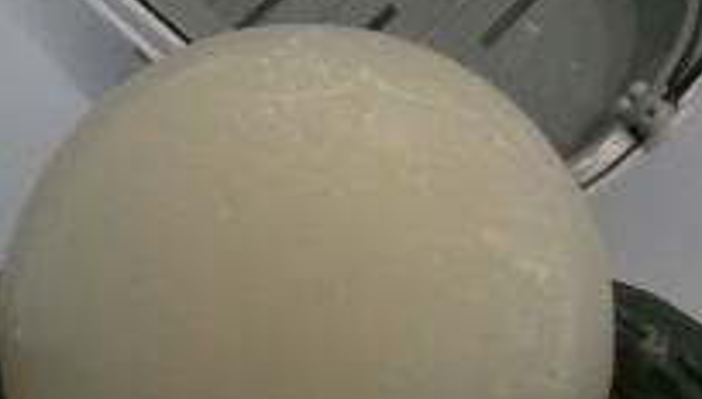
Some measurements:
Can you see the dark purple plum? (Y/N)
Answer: N
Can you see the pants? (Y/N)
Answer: N
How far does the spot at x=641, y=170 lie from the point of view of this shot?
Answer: 17.4 cm
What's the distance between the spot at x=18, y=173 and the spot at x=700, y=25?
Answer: 14.3 cm
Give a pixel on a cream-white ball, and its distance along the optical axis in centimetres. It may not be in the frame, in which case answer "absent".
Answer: x=301, y=321, 7.3 cm
